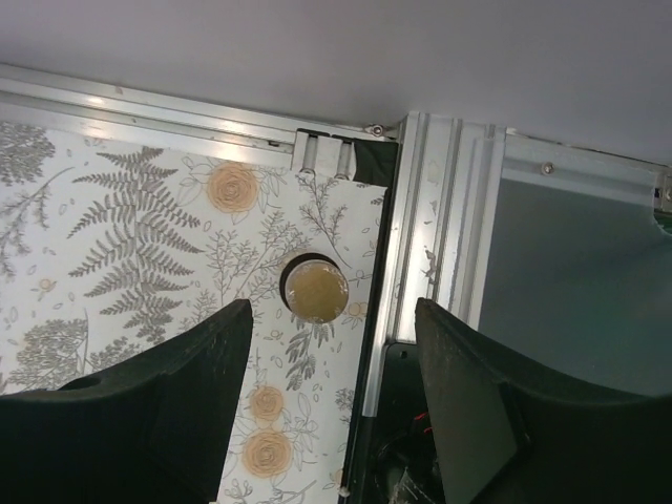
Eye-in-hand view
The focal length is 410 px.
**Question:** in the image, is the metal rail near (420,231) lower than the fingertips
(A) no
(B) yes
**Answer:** (A)

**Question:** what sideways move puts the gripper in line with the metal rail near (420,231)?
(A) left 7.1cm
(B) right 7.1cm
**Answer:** (B)

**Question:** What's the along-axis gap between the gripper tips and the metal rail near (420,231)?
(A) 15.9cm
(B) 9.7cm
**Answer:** (A)

